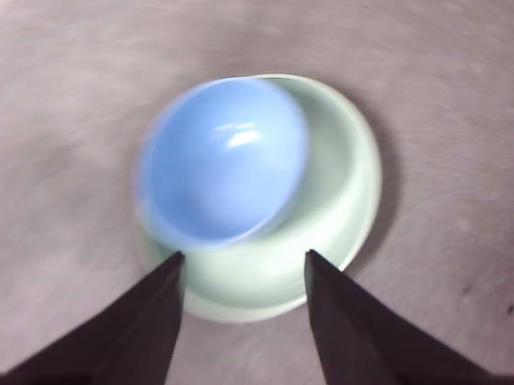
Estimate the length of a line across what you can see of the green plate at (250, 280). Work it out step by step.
Real size ≈ 17.9 cm
Opposite edges: (247, 321), (336, 91)
Size in pixels = √((336 − 247)² + (321 − 91)²) = 247 px
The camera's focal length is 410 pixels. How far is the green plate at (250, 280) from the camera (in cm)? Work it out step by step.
Depth = focal length × real size ÷ size in pixels = 410 × 17.9 ÷ 247 = 29.7 cm
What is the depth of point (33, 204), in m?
0.453
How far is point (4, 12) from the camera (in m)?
0.654
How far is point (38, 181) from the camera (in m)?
0.463
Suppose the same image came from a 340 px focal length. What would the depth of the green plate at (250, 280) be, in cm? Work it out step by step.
Depth = focal length × real size ÷ size in pixels = 340 × 17.9 ÷ 247 = 24.6 cm
